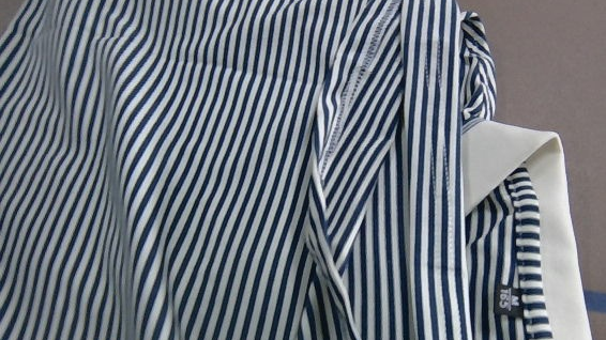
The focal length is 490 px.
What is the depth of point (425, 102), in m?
0.26
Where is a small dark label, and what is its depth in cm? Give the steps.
Location: (508, 296)
Edges: (509, 286), (509, 315)
Apparent span = 315 - 286 = 29 px
Actual span ≈ 1.3 cm
Depth = focal length * actual span / apparent span = 490 * 1.3 / 29 = 22.0 cm
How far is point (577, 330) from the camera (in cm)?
21.7
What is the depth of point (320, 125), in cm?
24.7
